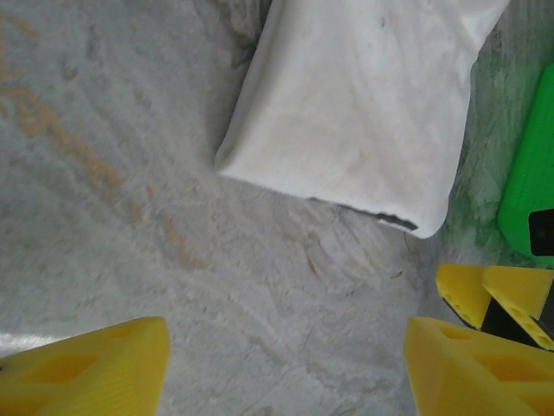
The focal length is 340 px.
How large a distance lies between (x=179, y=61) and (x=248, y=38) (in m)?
0.036

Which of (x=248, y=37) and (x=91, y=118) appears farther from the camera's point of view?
(x=248, y=37)

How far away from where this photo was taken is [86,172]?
4.37 inches

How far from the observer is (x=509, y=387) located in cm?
5.8

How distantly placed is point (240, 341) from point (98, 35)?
0.498 feet

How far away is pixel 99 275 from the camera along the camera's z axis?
0.398 ft

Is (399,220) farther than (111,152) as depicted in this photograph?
Yes

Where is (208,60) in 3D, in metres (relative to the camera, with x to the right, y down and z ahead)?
(-0.029, -0.059, 0.134)

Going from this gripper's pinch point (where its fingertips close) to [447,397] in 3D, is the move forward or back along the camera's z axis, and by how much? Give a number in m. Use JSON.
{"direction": "back", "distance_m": 0.022}

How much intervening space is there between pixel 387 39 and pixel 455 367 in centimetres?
18.2

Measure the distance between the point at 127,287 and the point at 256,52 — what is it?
11.1cm

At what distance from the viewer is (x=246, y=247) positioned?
17.0cm

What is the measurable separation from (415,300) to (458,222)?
0.121m

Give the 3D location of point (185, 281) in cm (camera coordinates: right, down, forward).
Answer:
(-4.2, 3.2, 14.8)

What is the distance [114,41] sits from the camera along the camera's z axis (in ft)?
0.357

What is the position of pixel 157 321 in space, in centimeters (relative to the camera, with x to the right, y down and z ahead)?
(-3.2, 2.9, 8.8)

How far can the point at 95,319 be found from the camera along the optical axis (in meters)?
0.124

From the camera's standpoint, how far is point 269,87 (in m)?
0.144

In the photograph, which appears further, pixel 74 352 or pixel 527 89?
pixel 527 89

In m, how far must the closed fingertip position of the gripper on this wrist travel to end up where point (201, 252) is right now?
0.071

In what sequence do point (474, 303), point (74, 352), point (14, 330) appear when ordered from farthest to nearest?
point (474, 303) > point (14, 330) > point (74, 352)

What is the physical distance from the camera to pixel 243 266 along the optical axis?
0.564ft

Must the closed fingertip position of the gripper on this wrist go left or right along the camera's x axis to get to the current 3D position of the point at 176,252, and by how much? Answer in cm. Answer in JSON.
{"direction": "left", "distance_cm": 4.5}

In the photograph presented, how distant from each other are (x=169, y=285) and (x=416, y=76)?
0.636 feet

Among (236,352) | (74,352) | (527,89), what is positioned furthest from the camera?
(527,89)

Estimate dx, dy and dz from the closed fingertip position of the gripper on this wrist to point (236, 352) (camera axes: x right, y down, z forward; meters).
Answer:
(-0.025, 0.042, 0.089)

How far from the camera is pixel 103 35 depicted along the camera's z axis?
0.348 feet
